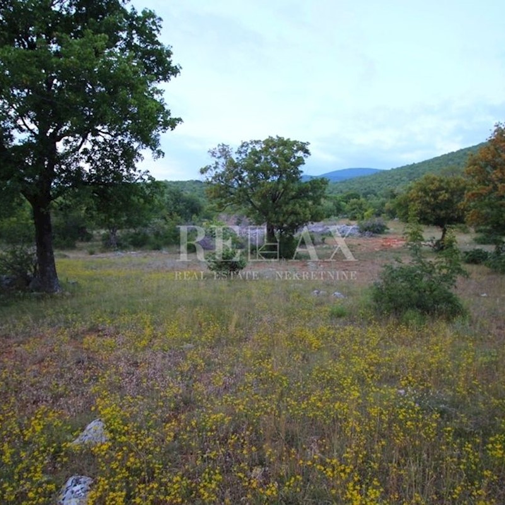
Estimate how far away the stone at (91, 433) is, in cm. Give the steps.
Edges: (73, 440), (105, 440)
Actual size: about 33.7 cm
Size in the image = 105 - 73 = 32 px
Focal length: about 330 px
Depth = focal length * actual size / size in the image = 330 * 33.7 / 32 = 347.5 cm
